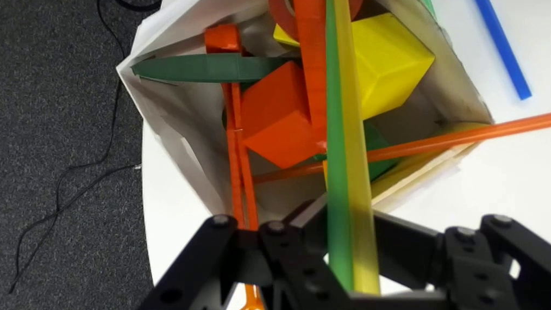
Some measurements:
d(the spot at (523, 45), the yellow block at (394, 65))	5.6 inches
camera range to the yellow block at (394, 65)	9.3 inches
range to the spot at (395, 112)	12.7 inches
